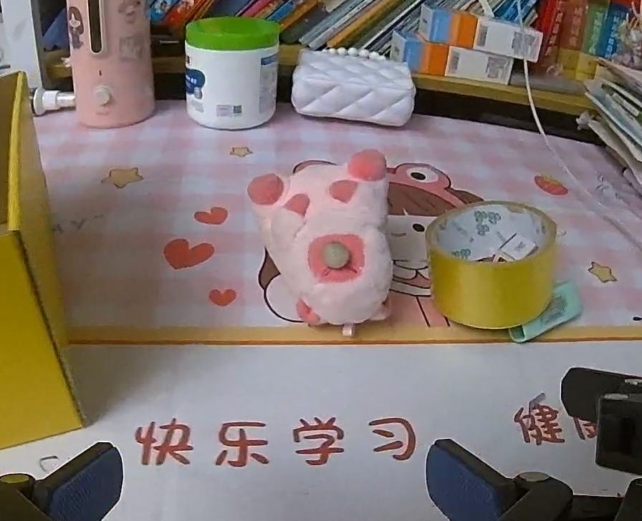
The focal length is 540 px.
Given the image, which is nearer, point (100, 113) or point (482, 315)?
point (482, 315)

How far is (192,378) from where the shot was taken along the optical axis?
276 mm

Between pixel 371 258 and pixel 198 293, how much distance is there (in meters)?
0.116

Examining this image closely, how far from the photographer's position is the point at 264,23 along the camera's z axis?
20.32 inches

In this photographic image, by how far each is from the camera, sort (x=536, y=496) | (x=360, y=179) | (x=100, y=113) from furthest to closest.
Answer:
(x=100, y=113)
(x=360, y=179)
(x=536, y=496)

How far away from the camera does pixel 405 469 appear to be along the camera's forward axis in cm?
24.5

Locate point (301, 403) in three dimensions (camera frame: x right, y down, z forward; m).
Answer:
(-0.010, 0.074, 0.271)

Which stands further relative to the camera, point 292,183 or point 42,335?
point 292,183

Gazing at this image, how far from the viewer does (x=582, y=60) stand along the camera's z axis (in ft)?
2.356

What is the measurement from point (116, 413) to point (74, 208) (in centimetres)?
21.1

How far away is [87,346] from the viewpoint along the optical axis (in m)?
0.285

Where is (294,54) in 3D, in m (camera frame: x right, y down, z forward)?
(-0.028, -0.246, 0.602)

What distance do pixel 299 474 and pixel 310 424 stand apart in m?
0.030

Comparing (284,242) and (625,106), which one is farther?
(625,106)

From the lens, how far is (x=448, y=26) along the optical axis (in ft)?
1.943

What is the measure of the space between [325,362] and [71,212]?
0.794ft

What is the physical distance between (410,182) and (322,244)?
0.214 meters

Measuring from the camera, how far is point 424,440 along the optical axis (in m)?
0.260

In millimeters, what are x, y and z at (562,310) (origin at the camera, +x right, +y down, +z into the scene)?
(163, 30, 333)

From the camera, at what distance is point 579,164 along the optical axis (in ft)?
1.890

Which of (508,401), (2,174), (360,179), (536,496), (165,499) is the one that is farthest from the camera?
(2,174)

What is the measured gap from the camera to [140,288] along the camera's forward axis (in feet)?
1.081

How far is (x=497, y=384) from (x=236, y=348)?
15.4 centimetres
